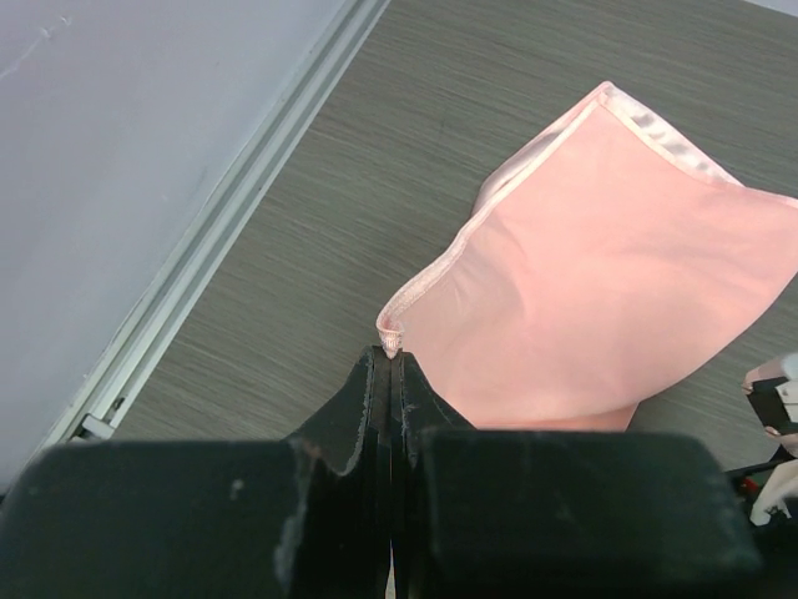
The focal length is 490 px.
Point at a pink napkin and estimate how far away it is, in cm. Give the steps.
Position in the image: (611, 261)
Endpoints: (481, 189), (700, 365)
Apparent span = √((700 - 481)² + (365 - 189)²) = 281 px
Actual span ≈ 22.5 cm
Distance = focal length × actual span / apparent span = 490 × 22.5 / 281 = 39.2 cm
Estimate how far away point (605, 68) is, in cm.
47.4
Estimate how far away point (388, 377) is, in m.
0.117
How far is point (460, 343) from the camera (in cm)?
37.0
